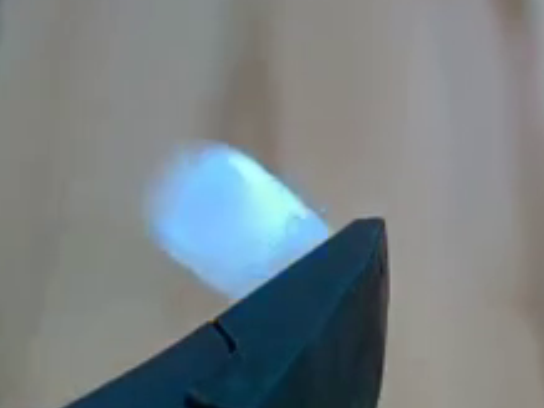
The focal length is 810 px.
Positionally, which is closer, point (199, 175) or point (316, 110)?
point (199, 175)

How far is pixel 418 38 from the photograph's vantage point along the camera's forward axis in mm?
281

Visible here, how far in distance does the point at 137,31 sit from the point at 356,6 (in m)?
0.09

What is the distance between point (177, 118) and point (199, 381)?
24.6 cm

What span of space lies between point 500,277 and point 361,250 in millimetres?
158

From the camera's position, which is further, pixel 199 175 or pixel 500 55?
pixel 500 55

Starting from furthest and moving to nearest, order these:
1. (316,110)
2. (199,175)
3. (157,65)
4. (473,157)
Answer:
(157,65), (316,110), (473,157), (199,175)

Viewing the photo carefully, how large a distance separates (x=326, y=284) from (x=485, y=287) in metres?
0.17

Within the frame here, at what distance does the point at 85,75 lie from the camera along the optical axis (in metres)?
0.33

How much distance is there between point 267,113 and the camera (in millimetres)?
294

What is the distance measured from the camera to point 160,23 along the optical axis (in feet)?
1.08

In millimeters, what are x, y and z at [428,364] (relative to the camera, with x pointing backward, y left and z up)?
(-239, -46, -47)

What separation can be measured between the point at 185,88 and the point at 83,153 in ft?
0.14

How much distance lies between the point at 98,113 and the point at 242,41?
0.195 ft

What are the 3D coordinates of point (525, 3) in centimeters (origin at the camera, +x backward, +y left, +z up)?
(-26.9, -8.8, 7.0)

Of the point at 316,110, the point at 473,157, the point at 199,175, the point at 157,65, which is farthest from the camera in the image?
the point at 157,65

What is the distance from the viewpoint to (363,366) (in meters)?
0.09

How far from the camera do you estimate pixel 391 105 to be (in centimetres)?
27.6

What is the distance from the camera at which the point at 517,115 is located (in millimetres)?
255

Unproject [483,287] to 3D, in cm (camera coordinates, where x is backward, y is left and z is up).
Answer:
(-24.0, -6.3, -2.6)

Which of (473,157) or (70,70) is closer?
(473,157)

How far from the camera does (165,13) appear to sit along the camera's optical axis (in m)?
0.33

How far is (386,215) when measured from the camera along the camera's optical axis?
10.31 inches
